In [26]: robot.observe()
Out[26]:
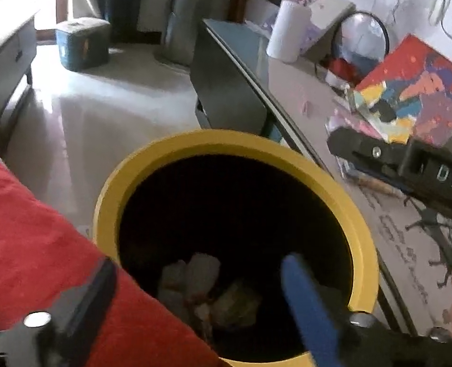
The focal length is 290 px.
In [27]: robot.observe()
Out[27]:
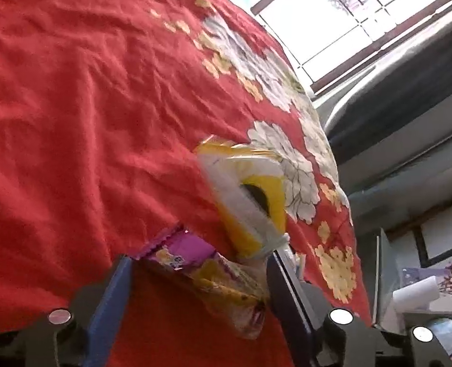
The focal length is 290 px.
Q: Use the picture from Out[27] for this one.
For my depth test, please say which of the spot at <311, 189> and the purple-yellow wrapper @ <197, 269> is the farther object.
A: The spot at <311, 189>.
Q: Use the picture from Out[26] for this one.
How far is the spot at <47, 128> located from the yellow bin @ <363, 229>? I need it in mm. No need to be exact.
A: 1167 mm.
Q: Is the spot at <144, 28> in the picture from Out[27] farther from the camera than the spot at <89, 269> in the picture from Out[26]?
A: Yep.
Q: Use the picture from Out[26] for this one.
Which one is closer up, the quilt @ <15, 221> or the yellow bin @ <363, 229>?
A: The quilt.
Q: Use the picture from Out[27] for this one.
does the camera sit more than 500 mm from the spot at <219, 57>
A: Nope.
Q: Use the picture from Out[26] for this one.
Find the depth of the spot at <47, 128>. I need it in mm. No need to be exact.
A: 1019 mm.
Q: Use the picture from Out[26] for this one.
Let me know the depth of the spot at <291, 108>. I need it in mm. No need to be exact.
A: 623 mm.
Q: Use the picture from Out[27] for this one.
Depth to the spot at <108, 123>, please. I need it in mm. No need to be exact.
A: 143 mm.
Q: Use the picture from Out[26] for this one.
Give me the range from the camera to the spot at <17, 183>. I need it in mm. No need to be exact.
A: 157 mm.
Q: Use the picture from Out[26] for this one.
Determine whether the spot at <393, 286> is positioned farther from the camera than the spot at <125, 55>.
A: Nope.
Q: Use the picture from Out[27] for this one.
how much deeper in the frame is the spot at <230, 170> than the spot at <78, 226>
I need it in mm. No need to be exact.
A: 57 mm.
